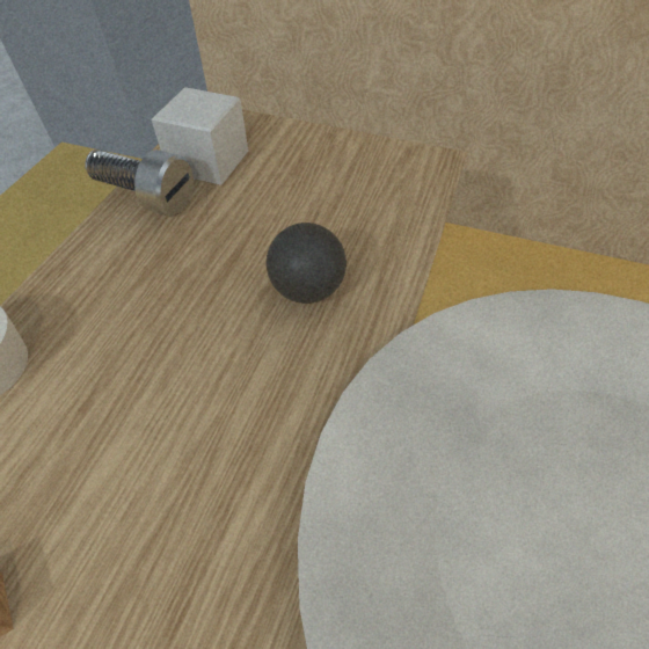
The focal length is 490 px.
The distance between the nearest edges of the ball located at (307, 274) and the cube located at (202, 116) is 9.1 cm.
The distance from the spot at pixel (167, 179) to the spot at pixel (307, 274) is 11.8 cm.
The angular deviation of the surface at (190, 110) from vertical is 90°.
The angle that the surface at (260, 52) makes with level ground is 90°.
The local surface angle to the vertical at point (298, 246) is 68°.
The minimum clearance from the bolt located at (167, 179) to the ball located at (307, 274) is 8.2 cm.
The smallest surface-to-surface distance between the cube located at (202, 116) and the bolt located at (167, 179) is 1.1 cm.
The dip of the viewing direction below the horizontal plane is 53°.
